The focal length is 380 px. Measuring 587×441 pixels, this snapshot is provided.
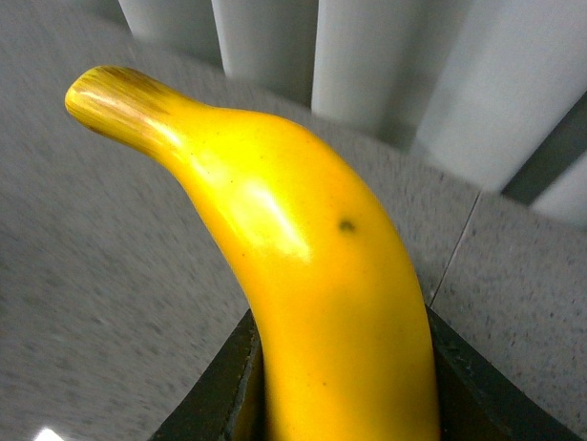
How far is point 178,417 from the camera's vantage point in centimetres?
6.1

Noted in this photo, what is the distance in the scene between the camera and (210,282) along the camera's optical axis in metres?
0.224

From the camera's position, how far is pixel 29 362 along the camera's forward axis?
0.202 m

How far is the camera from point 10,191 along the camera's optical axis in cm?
25.8

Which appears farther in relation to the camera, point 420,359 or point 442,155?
point 442,155

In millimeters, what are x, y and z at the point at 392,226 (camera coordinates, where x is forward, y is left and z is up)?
(79, -21, -1)

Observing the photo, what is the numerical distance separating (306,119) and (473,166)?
123 mm

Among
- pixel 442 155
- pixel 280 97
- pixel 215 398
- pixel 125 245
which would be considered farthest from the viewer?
pixel 280 97

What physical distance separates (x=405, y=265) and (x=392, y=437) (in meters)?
0.031

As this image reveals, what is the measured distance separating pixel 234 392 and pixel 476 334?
18.6cm

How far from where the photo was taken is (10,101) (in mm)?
301

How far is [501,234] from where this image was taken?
0.788 feet

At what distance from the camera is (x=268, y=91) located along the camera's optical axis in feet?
1.008

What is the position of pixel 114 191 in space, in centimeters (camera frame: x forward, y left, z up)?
(25.7, 12.2, 2.0)

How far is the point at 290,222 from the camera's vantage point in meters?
0.071

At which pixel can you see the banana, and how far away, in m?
(319, 270), 0.068 m

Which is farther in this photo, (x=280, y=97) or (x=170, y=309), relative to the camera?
(x=280, y=97)

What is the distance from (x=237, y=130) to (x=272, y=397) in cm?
5.5
